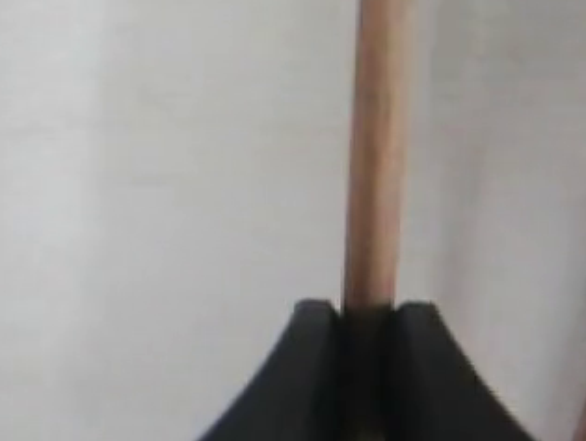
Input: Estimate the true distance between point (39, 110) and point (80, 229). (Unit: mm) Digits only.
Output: 26
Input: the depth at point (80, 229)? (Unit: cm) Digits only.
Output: 19.0
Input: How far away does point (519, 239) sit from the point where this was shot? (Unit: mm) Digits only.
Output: 188
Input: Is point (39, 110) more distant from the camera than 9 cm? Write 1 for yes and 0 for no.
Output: 1
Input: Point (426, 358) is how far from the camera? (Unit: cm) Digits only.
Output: 10.0
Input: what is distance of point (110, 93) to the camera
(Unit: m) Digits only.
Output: 0.177
